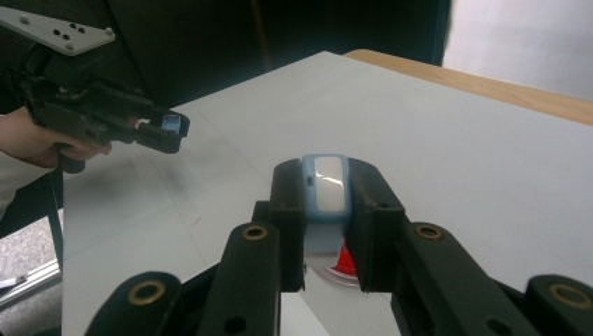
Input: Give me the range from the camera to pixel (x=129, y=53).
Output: approximately 101.2 cm
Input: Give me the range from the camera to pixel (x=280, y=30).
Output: approximately 117.7 cm
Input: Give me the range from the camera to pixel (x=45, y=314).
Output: approximately 104.9 cm
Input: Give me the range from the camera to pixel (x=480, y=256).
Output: approximately 21.8 cm
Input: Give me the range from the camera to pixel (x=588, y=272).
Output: approximately 19.8 cm
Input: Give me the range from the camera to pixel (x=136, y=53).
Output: approximately 101.7 cm
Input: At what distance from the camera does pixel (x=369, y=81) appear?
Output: approximately 47.7 cm
